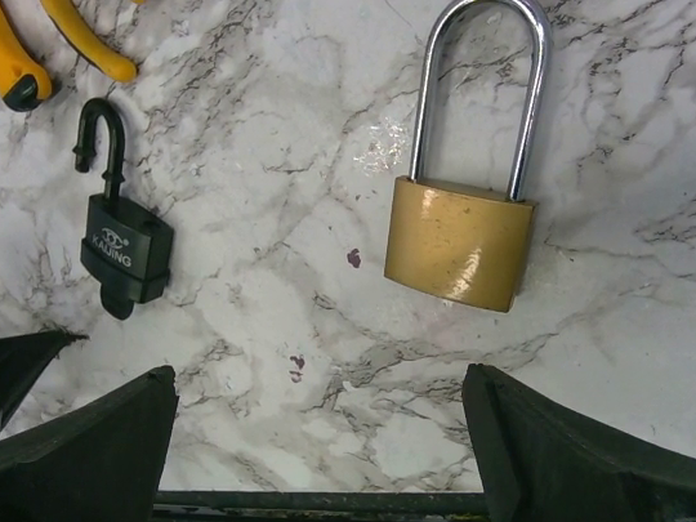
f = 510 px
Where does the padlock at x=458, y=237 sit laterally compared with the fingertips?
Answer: It's 5.2 cm right.
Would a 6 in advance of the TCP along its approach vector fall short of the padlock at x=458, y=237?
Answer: No
